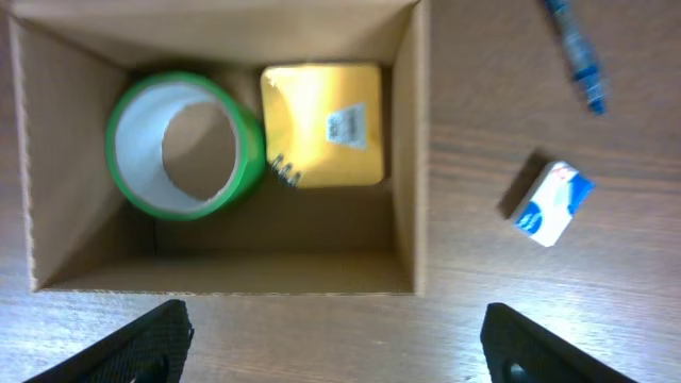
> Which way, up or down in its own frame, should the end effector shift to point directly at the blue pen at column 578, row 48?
up
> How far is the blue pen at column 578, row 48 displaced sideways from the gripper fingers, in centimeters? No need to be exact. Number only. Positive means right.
+17
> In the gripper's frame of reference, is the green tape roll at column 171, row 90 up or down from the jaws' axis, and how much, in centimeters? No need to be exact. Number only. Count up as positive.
+4
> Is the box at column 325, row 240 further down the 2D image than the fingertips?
no
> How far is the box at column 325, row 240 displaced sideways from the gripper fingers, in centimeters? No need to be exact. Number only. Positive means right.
-1
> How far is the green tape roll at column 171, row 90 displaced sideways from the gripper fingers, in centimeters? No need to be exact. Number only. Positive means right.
-11
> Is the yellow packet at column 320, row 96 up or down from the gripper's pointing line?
up
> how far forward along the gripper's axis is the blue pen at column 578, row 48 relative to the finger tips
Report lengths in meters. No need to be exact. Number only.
0.19
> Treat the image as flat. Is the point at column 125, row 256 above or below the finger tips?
above
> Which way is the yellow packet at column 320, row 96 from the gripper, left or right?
left
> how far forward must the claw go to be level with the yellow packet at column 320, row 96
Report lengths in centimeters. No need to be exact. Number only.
16
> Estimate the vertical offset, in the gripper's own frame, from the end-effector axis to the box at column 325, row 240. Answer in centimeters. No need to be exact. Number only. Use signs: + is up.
-7
